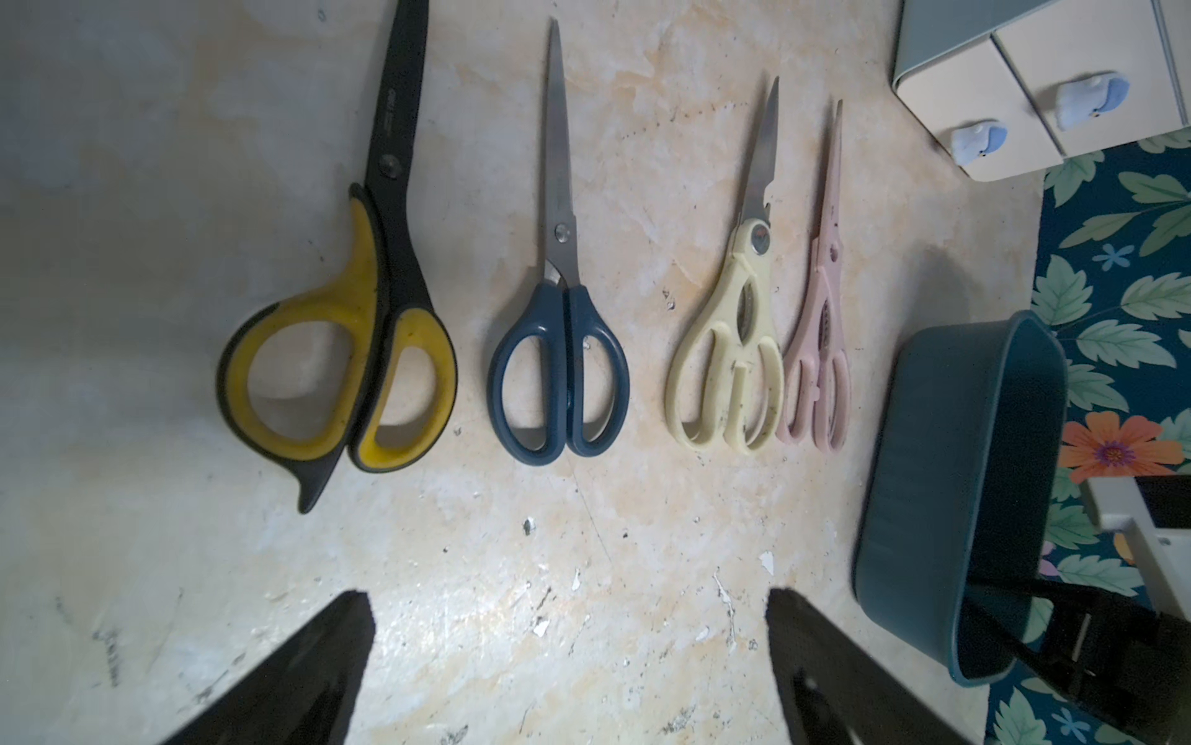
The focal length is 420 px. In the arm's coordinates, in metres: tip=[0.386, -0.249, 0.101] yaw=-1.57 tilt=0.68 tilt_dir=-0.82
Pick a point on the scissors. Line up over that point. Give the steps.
Scissors: pixel (378, 298)
Spot straight below the gripper: (469, 504)
Error right in the image ≈ -0.034 m
Error up in the image ≈ 0.073 m
Image right, in the arm's axes = (cos(yaw), sin(yaw)) = (cos(-1.57), sin(-1.57)) = (0.001, -1.000)
Image up, in the arm's axes = (-sin(yaw), cos(yaw)) = (1.000, 0.001)
Move = error right × image right + error up × image up = -0.034 × (0.001, -1.000) + 0.073 × (1.000, 0.001) = (0.073, 0.034) m
New position = tip + move = (0.386, -0.249) + (0.073, 0.034) = (0.459, -0.215) m
Distance to move = √(0.073² + 0.034²) = 0.081 m
Already lined up (within 0.02 m)? 0.081 ≥ 0.02, so no
